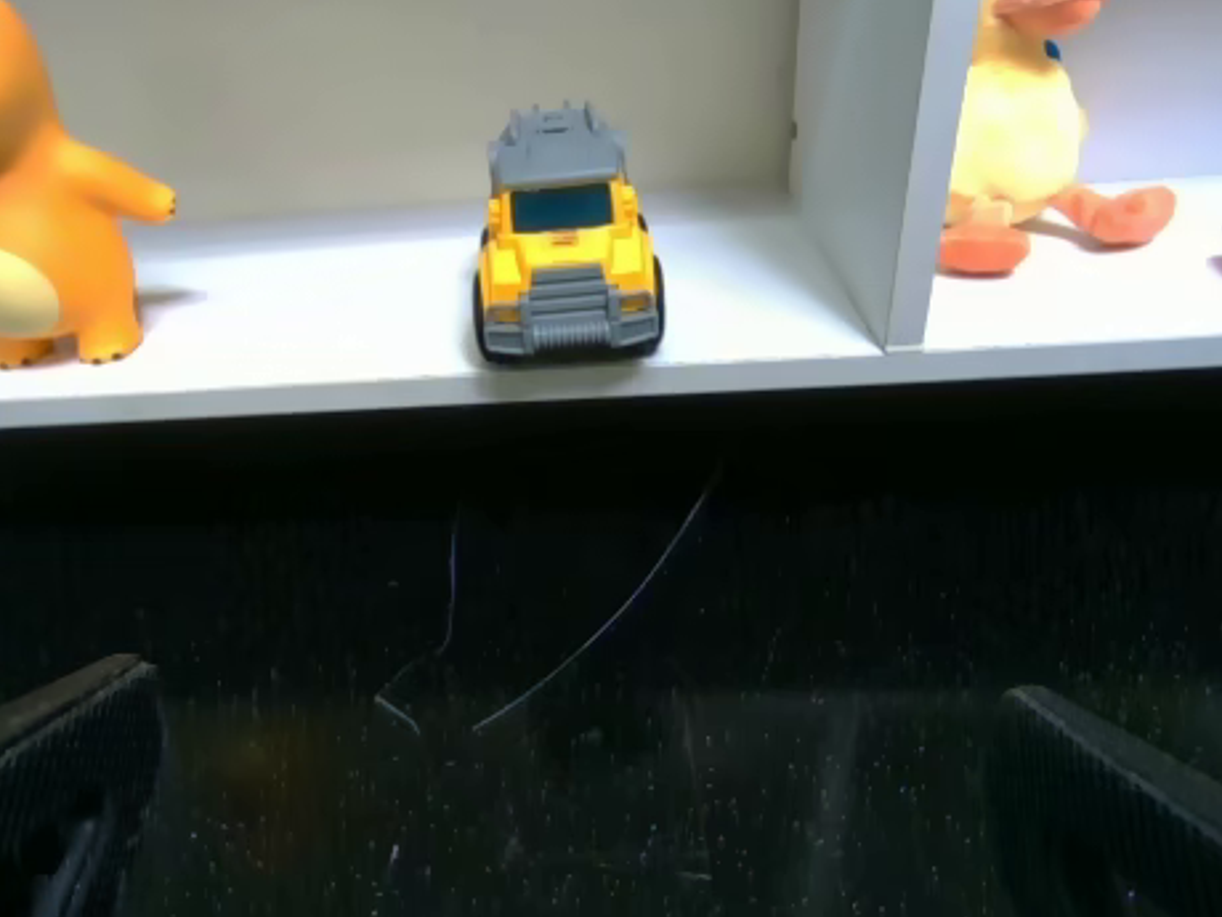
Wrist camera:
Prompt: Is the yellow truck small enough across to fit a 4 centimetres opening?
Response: no

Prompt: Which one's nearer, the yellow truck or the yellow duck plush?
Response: yellow truck

